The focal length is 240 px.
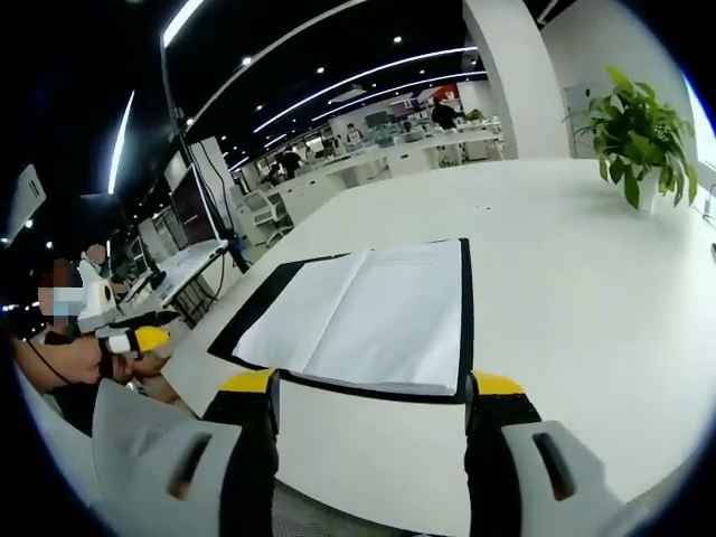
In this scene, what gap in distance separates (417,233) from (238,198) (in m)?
3.687

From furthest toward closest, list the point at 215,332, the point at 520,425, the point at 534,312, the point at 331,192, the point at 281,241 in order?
the point at 331,192
the point at 281,241
the point at 215,332
the point at 534,312
the point at 520,425

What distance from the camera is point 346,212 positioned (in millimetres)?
838

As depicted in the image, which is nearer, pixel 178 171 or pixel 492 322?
pixel 492 322

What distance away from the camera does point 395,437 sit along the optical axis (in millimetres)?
182

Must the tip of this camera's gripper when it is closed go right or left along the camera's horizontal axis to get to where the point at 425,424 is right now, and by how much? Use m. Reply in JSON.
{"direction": "right", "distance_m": 0.051}

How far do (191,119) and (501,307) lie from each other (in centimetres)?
449.1

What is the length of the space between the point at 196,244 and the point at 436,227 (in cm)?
76.0

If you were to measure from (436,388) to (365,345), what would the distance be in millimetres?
108

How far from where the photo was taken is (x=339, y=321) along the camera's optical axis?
1.106 ft

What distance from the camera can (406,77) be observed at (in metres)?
4.681

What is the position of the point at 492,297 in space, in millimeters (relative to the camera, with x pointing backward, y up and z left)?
(-284, -32, -168)

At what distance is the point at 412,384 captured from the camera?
21.3cm

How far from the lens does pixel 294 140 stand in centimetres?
510.8

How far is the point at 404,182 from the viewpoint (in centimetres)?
93.7

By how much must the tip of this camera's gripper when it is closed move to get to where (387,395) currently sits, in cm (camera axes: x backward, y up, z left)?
(-10.0, -6.7, -1.8)

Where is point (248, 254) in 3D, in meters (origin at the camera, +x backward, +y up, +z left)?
(-3.339, 0.295, 1.836)

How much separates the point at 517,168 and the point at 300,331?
929mm

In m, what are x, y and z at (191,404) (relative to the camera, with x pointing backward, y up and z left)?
(-0.275, -0.226, 0.302)

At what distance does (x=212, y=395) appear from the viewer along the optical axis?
287 millimetres

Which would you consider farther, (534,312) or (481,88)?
(481,88)

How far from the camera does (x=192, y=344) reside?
43.9 cm

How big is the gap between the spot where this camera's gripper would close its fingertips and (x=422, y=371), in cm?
11.5

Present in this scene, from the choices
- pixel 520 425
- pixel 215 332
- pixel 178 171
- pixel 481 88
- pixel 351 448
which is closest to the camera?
pixel 520 425

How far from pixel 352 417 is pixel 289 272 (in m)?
0.426

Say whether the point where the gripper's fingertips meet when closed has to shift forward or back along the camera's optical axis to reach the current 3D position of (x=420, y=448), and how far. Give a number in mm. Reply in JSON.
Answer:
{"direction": "forward", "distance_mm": 40}

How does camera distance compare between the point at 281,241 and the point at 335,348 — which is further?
the point at 281,241
